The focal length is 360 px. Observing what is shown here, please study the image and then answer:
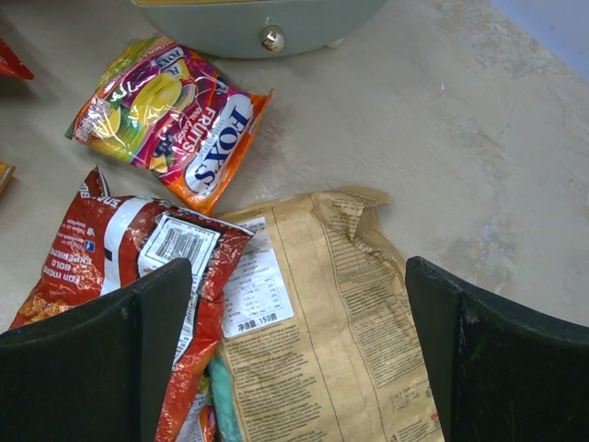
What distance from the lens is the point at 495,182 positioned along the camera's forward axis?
405 millimetres

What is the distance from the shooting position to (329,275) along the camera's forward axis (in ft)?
1.003

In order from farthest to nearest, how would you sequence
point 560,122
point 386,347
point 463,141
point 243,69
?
point 560,122 > point 463,141 > point 243,69 > point 386,347

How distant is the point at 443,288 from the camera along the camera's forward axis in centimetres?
11.1

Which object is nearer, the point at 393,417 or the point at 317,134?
the point at 393,417

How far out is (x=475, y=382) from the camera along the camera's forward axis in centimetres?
9.1

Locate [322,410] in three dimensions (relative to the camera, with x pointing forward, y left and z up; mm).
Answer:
(281, -17, -144)

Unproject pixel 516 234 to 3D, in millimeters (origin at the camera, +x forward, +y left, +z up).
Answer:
(398, -240, -9)

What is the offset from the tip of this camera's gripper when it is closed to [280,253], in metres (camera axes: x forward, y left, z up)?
(0.150, 0.016, -0.007)

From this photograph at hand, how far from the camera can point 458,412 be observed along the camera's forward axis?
0.101 metres

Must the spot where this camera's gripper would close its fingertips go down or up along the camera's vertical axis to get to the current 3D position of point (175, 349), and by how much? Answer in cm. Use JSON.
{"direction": "down", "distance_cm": 2.9}

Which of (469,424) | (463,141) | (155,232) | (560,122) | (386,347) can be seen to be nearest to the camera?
(469,424)

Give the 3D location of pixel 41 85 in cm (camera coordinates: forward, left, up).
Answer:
(34.3, 24.9, 13.5)

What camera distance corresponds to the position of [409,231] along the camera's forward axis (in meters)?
0.377

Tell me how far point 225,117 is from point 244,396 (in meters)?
0.235

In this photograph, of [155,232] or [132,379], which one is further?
[155,232]

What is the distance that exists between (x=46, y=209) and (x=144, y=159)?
105 millimetres

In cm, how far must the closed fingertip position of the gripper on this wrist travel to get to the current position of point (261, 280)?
15.1

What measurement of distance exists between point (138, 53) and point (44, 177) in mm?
143

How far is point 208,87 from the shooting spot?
0.324 meters

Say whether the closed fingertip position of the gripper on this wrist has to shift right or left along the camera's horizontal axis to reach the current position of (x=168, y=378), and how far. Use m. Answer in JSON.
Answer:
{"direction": "left", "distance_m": 0.045}

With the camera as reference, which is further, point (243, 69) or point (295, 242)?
point (243, 69)

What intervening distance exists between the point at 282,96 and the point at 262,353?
25.6cm

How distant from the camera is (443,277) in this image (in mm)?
116

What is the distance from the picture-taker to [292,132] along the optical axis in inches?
14.81

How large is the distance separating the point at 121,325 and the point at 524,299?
0.413 m

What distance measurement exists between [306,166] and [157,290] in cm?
27.4
